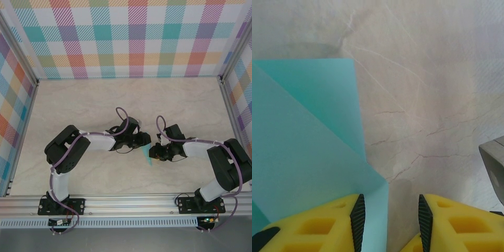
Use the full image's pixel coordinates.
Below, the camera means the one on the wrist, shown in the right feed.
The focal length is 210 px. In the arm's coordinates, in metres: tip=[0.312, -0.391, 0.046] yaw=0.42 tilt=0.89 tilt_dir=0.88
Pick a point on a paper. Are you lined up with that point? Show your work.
Paper: pixel (288, 141)
Spot straight below the gripper: (366, 194)
Error right in the image ≈ -0.037 m
Error up in the image ≈ 0.032 m
Image right, in the arm's axes = (cos(yaw), sin(yaw)) = (cos(0.42), sin(0.42)) = (0.913, 0.408)
Image up, in the arm's axes = (-sin(yaw), cos(yaw)) = (-0.408, 0.913)
Move = error right × image right + error up × image up = -0.037 × (0.913, 0.408) + 0.032 × (-0.408, 0.913) = (-0.047, 0.014) m
Goal = tip + move = (0.312, -0.391) + (-0.047, 0.014) = (0.265, -0.377) m
Distance to move = √((-0.047)² + 0.014²) = 0.049 m
Lined up (within 0.02 m)? 0.049 ≥ 0.02, so no
